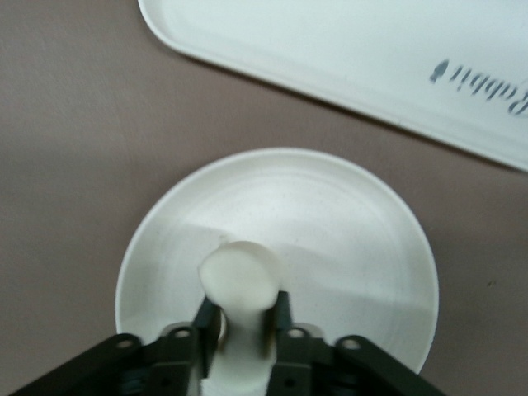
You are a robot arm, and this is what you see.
Operator: I need to center on the plate at pixel x=351, y=243. Shift left or right?
Robot: Right.
Operator: The plate at pixel x=351, y=243: still ahead of the fingertips after they advance 90 millimetres in the direction they face? Return a boolean.
Robot: False
Operator: Looking through the gripper camera, what's the vertical distance between the gripper's aim line and the plate at pixel x=351, y=243? Say it as you would aloud.
Robot: Thirty-two millimetres up.
